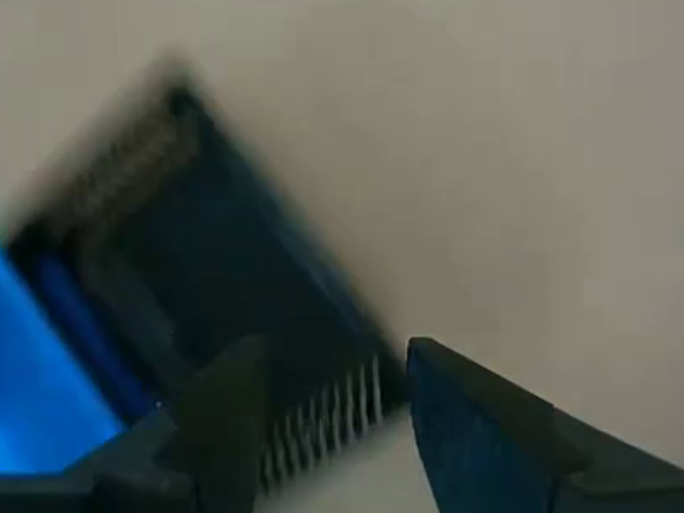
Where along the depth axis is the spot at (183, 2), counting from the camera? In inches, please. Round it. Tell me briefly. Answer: The depth is 11 inches.
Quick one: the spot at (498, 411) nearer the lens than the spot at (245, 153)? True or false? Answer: True
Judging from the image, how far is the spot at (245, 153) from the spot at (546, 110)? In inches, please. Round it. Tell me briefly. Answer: It comes to 6 inches.
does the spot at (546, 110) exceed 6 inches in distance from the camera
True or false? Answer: True
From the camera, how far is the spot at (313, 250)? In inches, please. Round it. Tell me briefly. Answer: 11 inches or so.
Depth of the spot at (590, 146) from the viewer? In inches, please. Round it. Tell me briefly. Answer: It's 10 inches away.
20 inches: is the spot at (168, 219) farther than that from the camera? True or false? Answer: False
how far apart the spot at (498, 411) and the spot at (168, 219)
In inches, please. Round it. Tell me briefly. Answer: Close to 9 inches.
